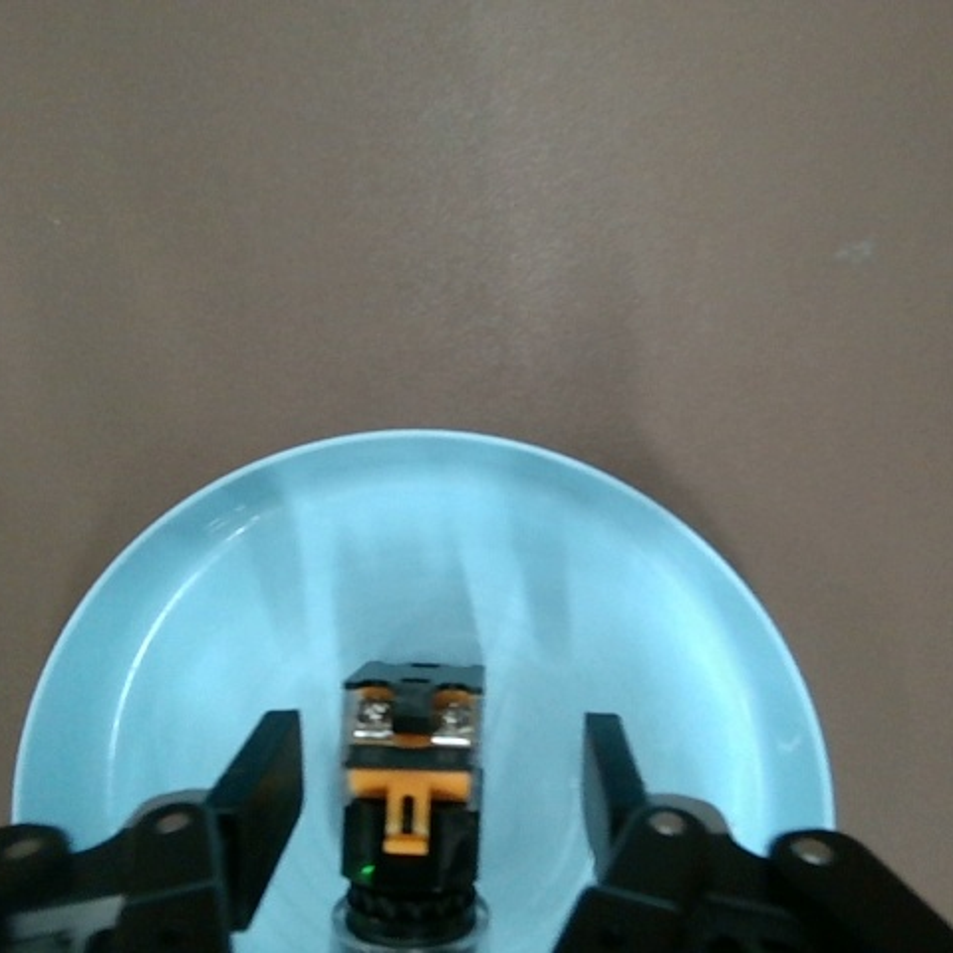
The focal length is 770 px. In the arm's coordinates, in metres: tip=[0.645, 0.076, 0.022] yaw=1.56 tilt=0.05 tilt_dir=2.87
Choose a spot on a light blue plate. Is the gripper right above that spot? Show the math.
Light blue plate: pixel (338, 554)
Where the gripper would land: (440, 775)
Offset right in the image ≈ -0.024 m
Offset up in the image ≈ 0.045 m
Image right, in the arm's axes = (cos(yaw), sin(yaw)) = (cos(1.56), sin(1.56)) = (0.011, 1.000)
Image up, in the arm's axes = (-sin(yaw), cos(yaw)) = (-1.000, 0.011)
Move = offset right × image right + offset up × image up = -0.024 × (0.011, 1.000) + 0.045 × (-1.000, 0.011) = (-0.045, -0.024) m
Goal = tip + move = (0.645, 0.076) + (-0.045, -0.024) = (0.600, 0.052) m
Length of the move = √((-0.045)² + (-0.024)²) = 0.051 m
Lined up (within 0.02 m)? 0.051 ≥ 0.02, so no
